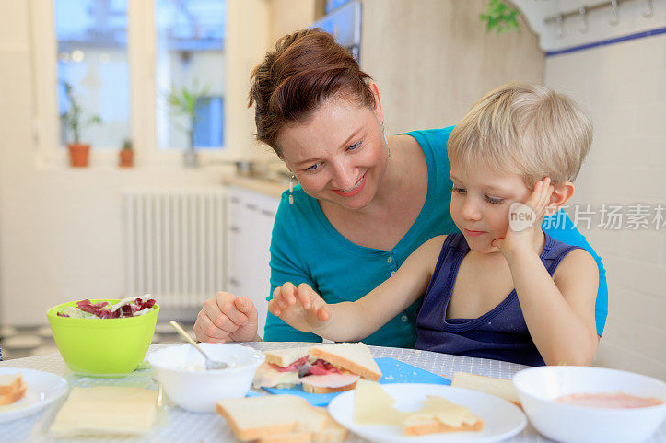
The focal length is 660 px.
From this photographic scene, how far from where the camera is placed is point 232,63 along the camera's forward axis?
14.7 ft

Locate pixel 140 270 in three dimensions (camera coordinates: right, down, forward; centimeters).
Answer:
(-122, 31, 422)

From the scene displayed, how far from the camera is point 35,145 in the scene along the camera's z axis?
4.11 metres

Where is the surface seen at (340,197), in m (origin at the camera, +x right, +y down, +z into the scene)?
(0.02, -0.05, 1.48)

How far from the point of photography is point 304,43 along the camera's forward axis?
1.41 m

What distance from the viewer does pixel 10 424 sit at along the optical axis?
2.68 ft

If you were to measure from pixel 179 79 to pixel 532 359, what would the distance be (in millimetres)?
3635

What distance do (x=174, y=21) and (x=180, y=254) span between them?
152 centimetres

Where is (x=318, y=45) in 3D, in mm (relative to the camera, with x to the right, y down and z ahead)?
(-32, -378, 1419)

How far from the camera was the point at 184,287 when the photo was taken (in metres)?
4.30

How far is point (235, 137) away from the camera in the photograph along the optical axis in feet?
15.0

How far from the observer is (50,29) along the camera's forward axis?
4085 millimetres

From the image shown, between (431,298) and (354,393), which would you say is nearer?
(354,393)

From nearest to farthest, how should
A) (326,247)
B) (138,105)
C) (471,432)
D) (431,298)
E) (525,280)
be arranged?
(471,432) → (525,280) → (431,298) → (326,247) → (138,105)

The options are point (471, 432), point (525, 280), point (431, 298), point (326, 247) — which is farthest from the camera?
point (326, 247)

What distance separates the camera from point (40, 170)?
13.3 feet

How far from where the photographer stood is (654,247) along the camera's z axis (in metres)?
2.09

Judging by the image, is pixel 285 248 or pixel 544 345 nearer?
pixel 544 345

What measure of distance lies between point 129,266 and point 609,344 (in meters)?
2.94

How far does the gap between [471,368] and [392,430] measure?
348mm

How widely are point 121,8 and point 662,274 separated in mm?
3567

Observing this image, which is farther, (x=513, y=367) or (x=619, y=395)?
(x=513, y=367)

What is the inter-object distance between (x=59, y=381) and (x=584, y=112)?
1.02 metres
